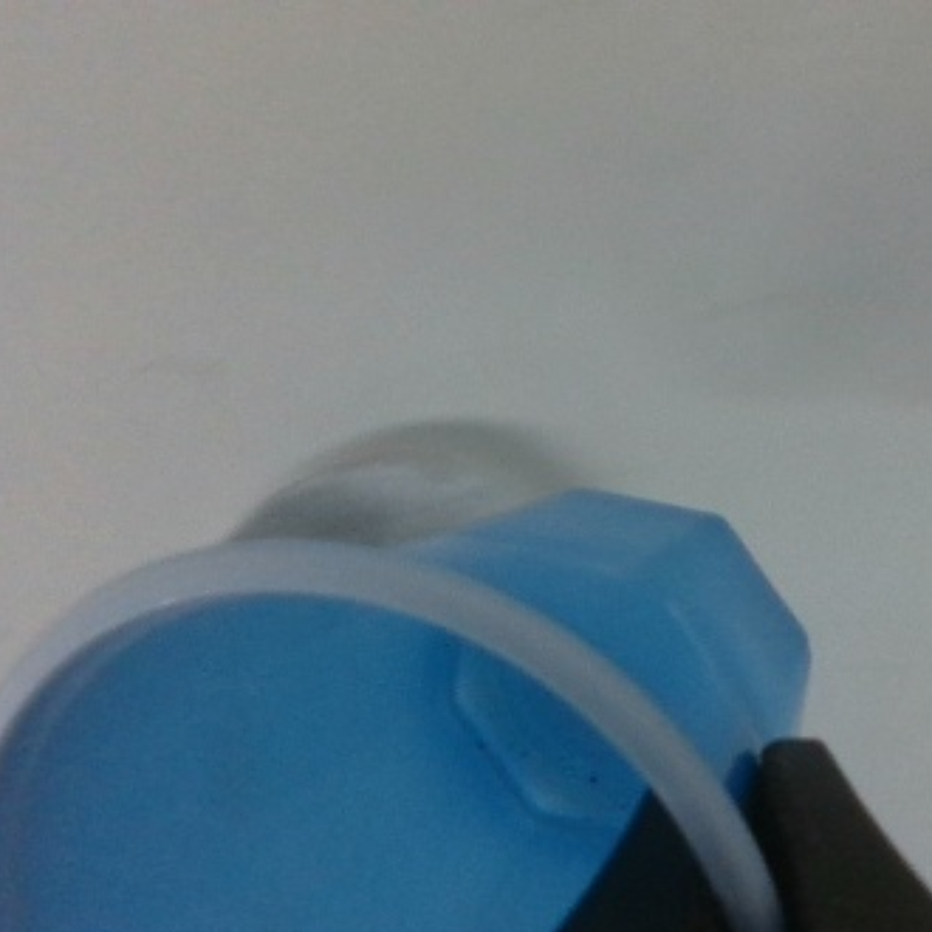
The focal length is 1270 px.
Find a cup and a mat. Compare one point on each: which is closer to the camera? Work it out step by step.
Cup: at (379, 778), depth ~ 17.9 cm
Mat: at (405, 484), depth ~ 23.8 cm
Comparison: 17.9 < 23.8
Answer: cup
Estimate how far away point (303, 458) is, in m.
0.24
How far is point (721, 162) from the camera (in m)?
0.23
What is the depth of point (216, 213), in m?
0.25
